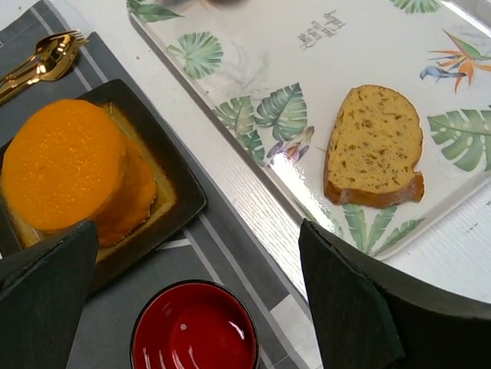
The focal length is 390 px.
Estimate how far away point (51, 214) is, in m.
0.307
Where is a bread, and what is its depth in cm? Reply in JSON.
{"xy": [375, 142], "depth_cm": 35.0}
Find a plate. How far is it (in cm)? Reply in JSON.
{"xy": [181, 200], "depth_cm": 36.7}
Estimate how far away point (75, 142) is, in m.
0.321
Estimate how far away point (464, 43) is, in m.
0.401
